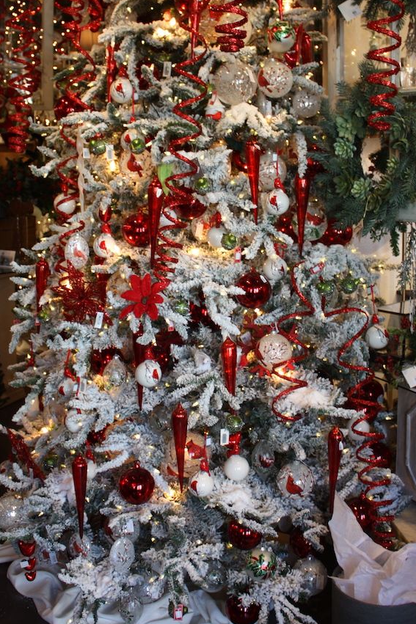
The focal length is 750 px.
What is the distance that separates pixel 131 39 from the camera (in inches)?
112

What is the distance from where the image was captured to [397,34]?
2614mm

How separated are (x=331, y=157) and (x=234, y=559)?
5.06ft

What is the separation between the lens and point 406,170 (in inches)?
104

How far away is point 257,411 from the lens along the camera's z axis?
2.92 m

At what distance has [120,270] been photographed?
2718 mm

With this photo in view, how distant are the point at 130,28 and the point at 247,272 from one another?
103cm

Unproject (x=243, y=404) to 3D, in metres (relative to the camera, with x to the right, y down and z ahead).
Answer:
(0.14, 0.36, 2.99)

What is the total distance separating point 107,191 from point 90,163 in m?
0.20

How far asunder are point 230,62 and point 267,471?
1560 mm

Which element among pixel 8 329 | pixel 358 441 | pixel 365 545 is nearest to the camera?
pixel 365 545

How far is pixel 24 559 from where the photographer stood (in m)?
3.15

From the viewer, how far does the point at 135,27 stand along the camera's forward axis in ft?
9.23

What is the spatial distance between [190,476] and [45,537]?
2.31 feet

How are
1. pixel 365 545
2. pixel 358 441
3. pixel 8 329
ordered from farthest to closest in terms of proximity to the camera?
pixel 8 329, pixel 358 441, pixel 365 545

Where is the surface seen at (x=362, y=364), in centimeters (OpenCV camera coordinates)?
(60, 20, 295)

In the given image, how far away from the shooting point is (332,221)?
298 centimetres

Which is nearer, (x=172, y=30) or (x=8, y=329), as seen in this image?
(x=172, y=30)

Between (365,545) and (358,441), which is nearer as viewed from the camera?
(365,545)

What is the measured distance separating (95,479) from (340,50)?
78.2 inches

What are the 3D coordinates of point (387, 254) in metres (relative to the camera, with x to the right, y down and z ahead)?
(1.01, -0.32, 4.23)

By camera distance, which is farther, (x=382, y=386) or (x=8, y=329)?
(x=8, y=329)

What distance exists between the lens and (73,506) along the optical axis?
10.2 ft
